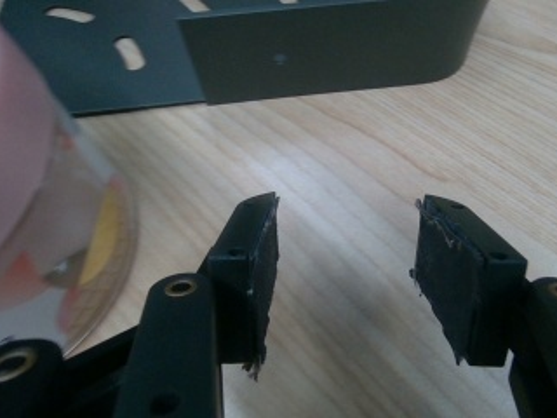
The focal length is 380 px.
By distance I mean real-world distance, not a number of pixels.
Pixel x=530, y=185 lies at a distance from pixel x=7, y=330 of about 16.4 cm.
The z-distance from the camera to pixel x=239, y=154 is 14.8 cm.
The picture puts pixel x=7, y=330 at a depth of 9.2 cm.
